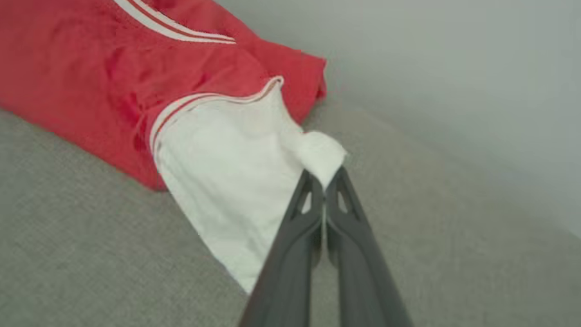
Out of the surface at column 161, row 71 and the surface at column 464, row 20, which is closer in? The surface at column 161, row 71.
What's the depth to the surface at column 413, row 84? 38.4 centimetres.
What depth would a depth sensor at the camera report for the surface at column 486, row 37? 30.1 centimetres.
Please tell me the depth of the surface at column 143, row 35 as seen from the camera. 27.9 centimetres.
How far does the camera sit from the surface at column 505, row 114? 34.3 centimetres.
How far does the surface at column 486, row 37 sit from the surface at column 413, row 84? 9.9 centimetres.
